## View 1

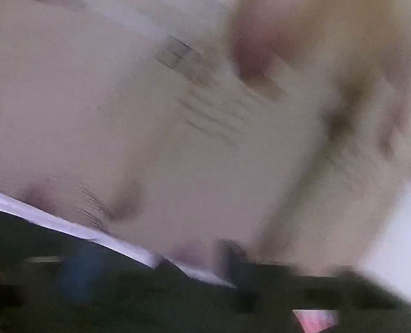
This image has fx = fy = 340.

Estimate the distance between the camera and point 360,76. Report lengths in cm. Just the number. 47.3
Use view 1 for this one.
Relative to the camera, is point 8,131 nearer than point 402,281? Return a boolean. True
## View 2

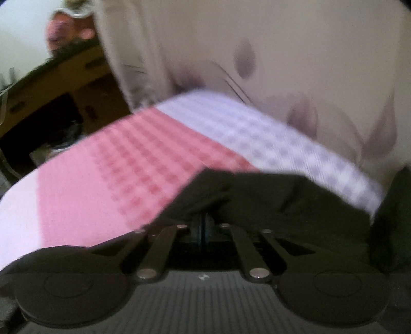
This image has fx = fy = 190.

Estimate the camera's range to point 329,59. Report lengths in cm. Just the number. 17.2
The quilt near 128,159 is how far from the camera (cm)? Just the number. 26.6
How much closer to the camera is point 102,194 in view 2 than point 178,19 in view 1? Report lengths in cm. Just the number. 21.6
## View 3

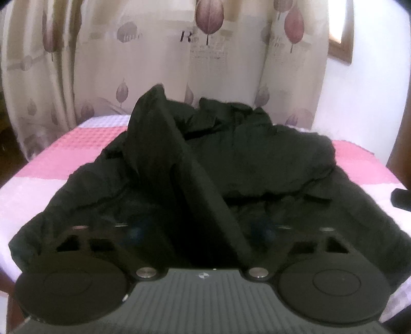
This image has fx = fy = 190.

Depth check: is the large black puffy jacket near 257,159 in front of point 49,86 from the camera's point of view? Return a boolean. True
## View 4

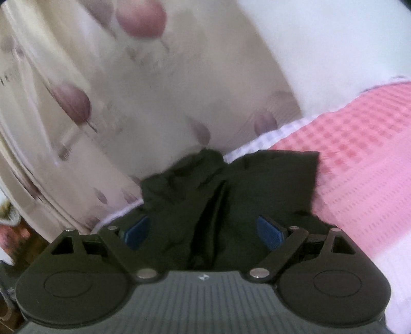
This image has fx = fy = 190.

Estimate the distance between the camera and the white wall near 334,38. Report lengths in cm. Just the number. 25.1
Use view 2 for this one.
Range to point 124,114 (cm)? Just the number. 78.2
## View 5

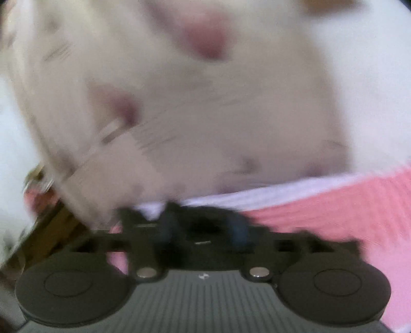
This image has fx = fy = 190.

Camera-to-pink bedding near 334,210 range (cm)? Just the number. 27.9
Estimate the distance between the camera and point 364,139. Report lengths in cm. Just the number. 27.0
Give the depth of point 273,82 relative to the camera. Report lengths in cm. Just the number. 27.9
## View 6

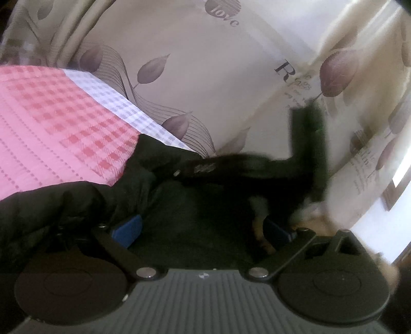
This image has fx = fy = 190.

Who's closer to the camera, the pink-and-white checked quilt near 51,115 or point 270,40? pink-and-white checked quilt near 51,115
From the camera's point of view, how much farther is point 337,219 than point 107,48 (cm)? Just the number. 11.6
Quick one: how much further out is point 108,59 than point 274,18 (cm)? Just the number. 5.0
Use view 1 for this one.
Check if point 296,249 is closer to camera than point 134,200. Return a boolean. False
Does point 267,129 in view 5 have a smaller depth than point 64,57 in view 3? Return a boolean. True
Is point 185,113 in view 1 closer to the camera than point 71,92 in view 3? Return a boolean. True
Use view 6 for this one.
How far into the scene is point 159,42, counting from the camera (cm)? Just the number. 34.4
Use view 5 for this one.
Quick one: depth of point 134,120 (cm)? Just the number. 45.2
